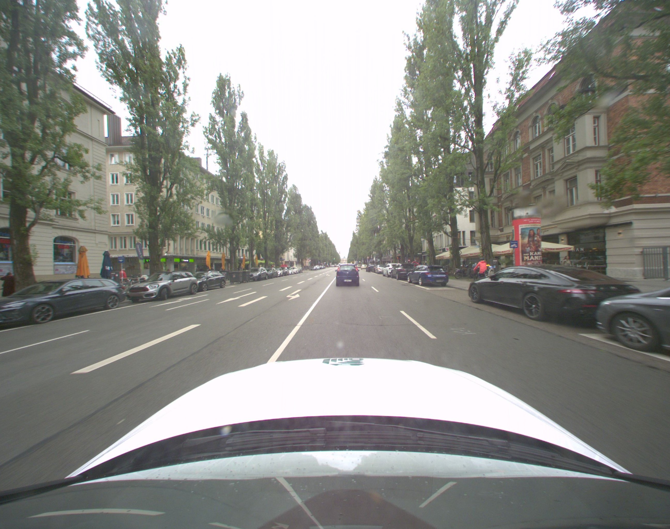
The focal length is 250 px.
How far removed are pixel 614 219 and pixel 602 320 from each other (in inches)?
688

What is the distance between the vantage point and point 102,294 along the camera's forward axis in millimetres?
10675

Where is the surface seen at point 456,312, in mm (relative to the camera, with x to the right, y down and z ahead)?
(3593, 1512, 7713)

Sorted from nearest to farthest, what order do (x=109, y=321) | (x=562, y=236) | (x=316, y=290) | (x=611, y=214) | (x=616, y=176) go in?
(x=616, y=176)
(x=109, y=321)
(x=316, y=290)
(x=611, y=214)
(x=562, y=236)

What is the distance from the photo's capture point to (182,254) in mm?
36055

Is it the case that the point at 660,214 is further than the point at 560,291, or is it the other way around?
the point at 660,214

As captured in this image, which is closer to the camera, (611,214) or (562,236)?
(611,214)

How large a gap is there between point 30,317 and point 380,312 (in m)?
11.2

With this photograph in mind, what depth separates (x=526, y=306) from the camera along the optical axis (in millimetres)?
6893

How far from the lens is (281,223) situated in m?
56.8

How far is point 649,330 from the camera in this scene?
4.08 metres

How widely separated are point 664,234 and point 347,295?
19522mm

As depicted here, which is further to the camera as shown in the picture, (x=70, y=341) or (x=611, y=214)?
(x=611, y=214)

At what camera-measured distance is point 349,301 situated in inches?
404

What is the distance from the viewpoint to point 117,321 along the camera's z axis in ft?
25.8

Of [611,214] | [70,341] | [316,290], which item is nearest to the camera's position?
[70,341]

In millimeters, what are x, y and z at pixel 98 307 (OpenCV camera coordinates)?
(-10140, 1836, 10546)

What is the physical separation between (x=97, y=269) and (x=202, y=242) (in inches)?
710

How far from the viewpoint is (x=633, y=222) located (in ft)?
49.7

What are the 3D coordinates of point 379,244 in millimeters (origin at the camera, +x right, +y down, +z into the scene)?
(8521, -3930, 54378)

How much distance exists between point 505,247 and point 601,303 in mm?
15239

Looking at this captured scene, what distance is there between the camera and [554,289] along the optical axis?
6.06 meters

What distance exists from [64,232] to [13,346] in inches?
885
